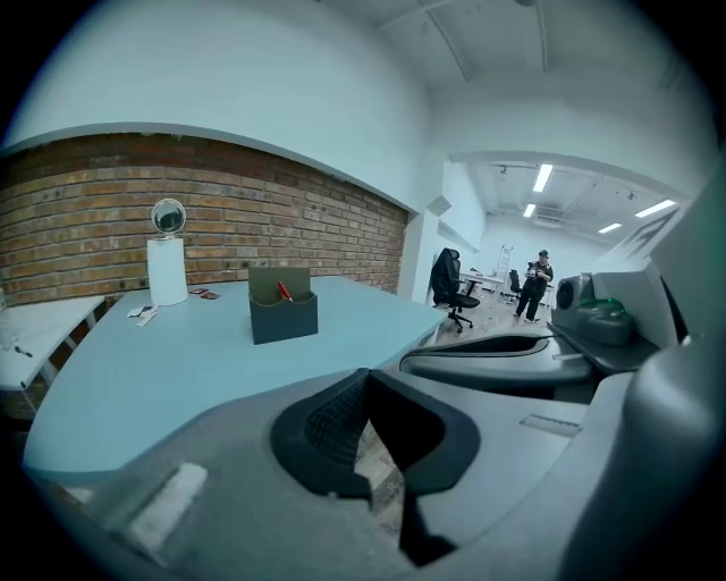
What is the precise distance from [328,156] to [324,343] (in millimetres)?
933

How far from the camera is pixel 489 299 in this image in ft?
14.471

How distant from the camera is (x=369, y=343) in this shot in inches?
16.16

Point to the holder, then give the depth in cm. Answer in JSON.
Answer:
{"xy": [283, 309], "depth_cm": 35.5}

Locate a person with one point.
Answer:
(533, 283)

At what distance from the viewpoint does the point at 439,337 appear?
6.716 ft

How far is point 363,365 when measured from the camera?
326mm

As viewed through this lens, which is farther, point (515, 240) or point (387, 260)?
point (515, 240)

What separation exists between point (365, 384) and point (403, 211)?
5.787 ft

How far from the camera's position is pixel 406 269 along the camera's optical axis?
177.5 cm

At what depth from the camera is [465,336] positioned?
2.111 m

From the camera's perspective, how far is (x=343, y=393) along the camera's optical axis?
80 mm

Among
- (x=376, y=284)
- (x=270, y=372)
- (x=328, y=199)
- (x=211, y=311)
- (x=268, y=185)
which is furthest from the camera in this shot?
(x=376, y=284)

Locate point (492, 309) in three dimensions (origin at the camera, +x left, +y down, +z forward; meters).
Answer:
(-2.898, 0.471, 3.343)

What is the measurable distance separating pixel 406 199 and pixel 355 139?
0.694 meters

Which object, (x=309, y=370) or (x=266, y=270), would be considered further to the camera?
(x=266, y=270)

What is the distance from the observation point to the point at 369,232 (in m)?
1.336

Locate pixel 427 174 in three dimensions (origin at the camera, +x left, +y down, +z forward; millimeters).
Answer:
(-630, -1161, 1493)

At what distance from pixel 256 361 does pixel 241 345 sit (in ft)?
0.229
